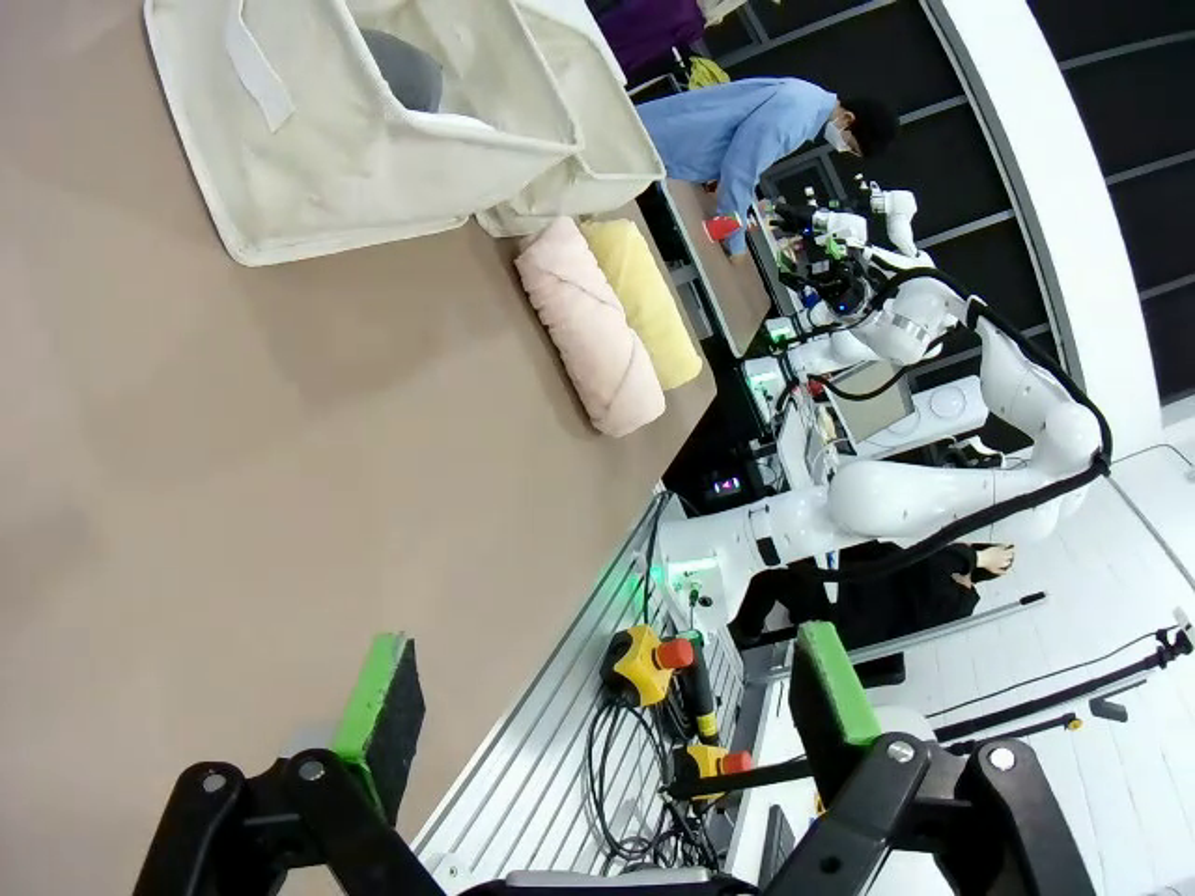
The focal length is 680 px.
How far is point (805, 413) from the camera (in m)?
2.596
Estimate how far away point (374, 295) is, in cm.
44.1
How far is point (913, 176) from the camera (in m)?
3.684
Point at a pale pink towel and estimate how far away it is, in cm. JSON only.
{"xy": [607, 363], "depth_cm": 63.0}
